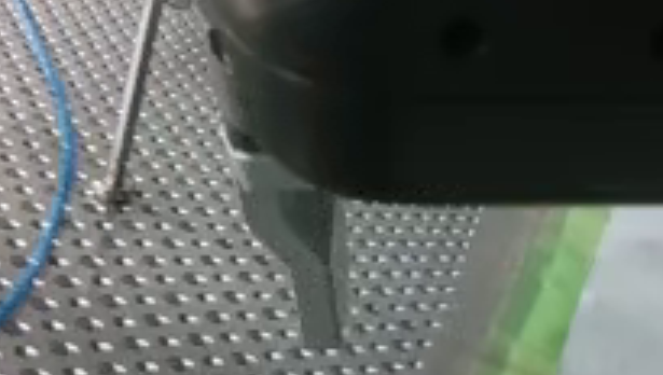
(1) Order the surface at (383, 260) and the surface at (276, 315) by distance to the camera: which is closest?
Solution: the surface at (276, 315)
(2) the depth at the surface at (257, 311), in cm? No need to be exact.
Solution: 45 cm
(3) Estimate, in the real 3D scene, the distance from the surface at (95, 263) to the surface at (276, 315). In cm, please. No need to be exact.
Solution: 8 cm
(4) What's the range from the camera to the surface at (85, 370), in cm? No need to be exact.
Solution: 39 cm
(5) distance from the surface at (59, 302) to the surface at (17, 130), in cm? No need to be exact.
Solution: 14 cm
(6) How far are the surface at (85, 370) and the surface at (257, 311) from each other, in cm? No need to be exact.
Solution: 9 cm
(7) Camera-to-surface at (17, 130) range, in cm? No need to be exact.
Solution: 53 cm
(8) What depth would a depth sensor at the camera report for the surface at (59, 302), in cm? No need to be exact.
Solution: 42 cm
